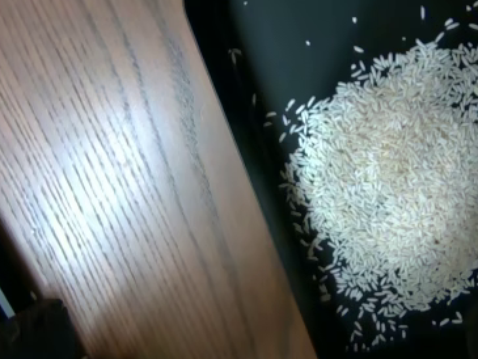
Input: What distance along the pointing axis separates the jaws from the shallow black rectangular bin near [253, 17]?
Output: 17.5 centimeters
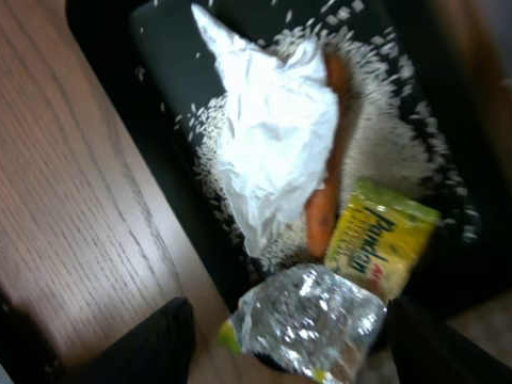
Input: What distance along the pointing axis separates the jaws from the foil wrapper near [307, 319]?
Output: 8.8 centimeters
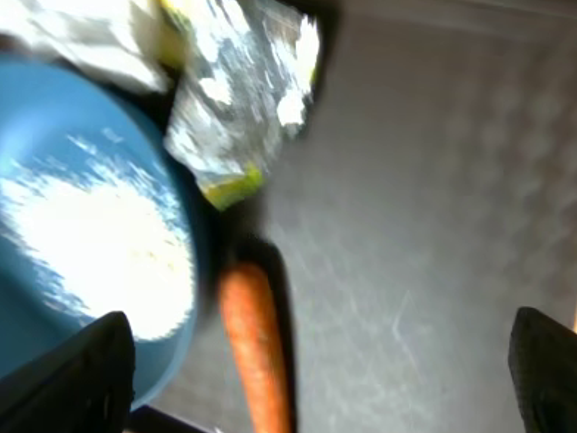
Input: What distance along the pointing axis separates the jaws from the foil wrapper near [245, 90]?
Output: 15.5 centimeters
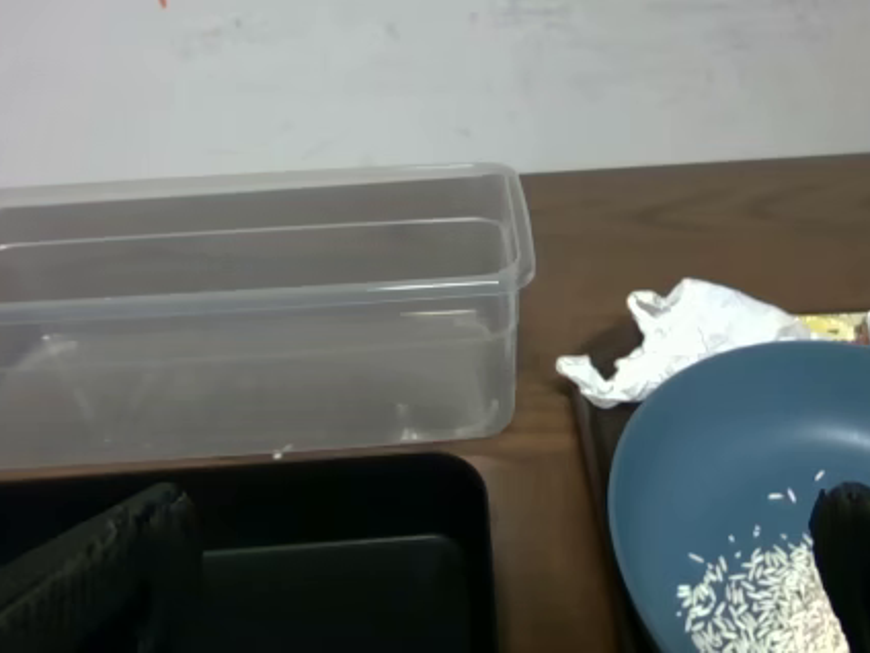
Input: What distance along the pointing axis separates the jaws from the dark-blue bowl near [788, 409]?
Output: 18.3 centimeters
